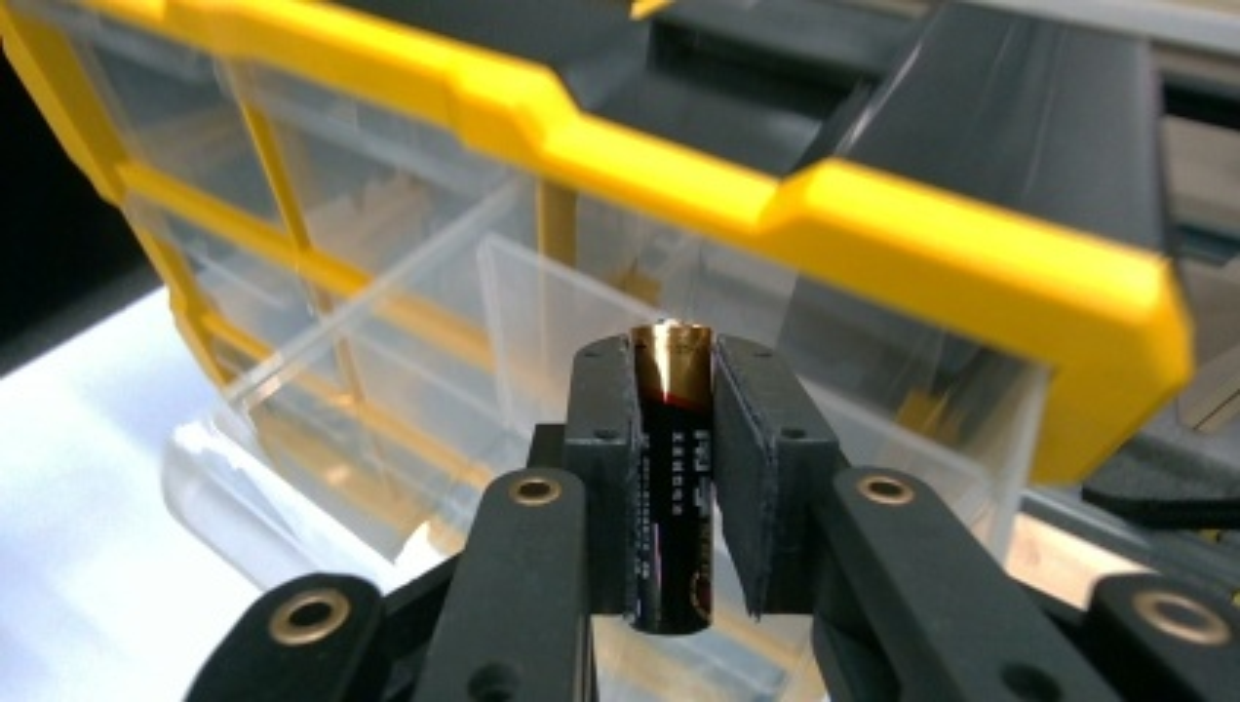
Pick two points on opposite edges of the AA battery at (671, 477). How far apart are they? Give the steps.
True span ≈ 5.0 cm
Edges: (671, 323), (671, 633)
Span in the image = 633 - 323 = 310 px
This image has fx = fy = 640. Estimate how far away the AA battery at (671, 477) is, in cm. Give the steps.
Depth = focal length × true span / span in the image = 640 × 5.0 / 310 = 10.3 cm
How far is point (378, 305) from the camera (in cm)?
12.6
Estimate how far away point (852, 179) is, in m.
0.12
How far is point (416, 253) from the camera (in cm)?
13.1
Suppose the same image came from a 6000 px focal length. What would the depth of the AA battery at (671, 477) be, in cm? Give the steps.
Depth = focal length × true span / span in the image = 6000 × 5.0 / 310 = 96.8 cm
